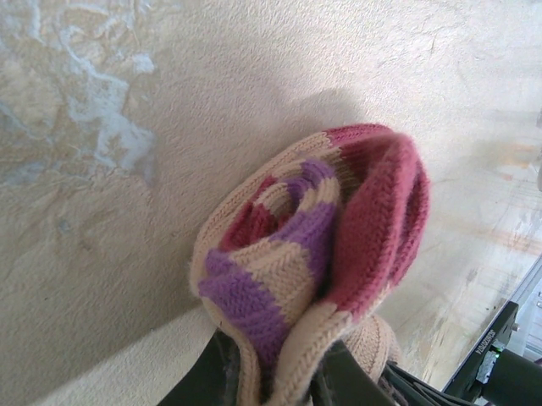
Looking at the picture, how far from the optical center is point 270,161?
103mm

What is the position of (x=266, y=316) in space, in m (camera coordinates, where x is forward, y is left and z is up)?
(0.070, 0.000, -0.025)

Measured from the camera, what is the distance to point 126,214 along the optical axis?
0.080 m

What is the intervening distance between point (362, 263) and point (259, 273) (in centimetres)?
2.2

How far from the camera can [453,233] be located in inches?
8.98

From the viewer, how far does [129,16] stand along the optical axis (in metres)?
0.069

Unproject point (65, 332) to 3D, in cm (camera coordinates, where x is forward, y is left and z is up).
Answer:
(7.7, 4.8, -3.1)

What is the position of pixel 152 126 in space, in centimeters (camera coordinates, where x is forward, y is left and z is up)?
(7.8, 2.7, 1.8)

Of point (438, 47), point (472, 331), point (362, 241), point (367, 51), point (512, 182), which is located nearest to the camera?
point (362, 241)

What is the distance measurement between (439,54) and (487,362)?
0.357 meters

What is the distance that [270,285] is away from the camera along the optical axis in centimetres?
7.0

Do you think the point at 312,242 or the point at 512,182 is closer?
the point at 312,242

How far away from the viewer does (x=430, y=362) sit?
0.274 meters

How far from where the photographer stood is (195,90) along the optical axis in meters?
0.083

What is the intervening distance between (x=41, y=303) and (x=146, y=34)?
64mm

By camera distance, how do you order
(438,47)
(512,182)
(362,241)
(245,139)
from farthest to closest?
(512,182) > (438,47) > (245,139) > (362,241)

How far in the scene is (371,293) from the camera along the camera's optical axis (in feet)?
0.224

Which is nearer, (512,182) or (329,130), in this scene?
(329,130)

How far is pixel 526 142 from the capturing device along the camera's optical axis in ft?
0.944

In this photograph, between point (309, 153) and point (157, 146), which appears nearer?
point (157, 146)

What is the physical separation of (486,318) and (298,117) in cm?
38.6

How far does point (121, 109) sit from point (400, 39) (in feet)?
0.373
